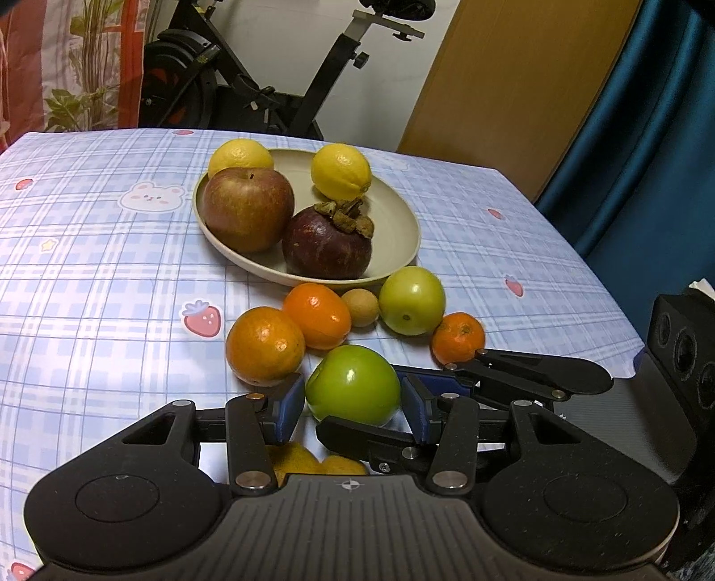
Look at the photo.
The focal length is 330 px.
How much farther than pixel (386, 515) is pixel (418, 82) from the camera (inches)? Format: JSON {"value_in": 37.7}
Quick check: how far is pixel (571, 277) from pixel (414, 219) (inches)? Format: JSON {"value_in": 10.5}
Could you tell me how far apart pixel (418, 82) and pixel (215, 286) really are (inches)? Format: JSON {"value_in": 45.7}
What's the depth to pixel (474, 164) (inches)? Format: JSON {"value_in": 23.6}
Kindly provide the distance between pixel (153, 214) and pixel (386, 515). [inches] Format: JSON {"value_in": 11.0}
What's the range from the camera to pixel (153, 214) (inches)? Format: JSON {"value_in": 9.4}
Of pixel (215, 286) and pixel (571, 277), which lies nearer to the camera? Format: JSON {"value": "pixel (215, 286)"}
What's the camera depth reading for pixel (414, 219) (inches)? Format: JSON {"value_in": 11.5}
